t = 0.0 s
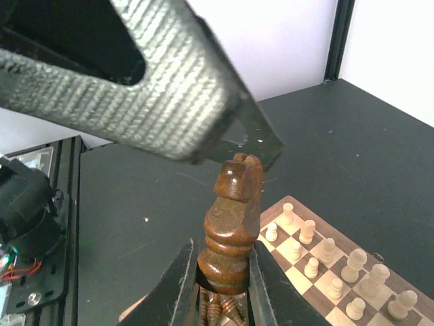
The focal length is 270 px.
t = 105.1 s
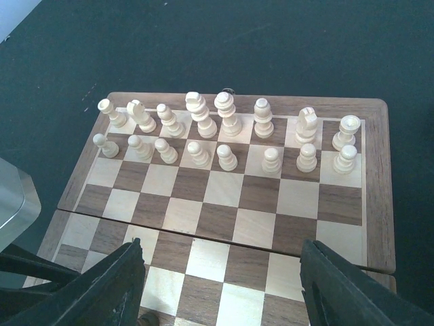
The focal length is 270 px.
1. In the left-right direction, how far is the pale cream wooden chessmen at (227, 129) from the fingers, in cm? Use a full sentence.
The left-right offset of the pale cream wooden chessmen at (227, 129) with respect to the end effector is 0.6 centimeters to the right.
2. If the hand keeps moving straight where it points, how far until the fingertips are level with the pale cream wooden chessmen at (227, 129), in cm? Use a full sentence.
Measured along the approach axis, the fingertips are short of the pale cream wooden chessmen at (227, 129) by 16.0 centimeters.
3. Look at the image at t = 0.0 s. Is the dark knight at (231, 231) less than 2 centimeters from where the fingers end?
Nope.
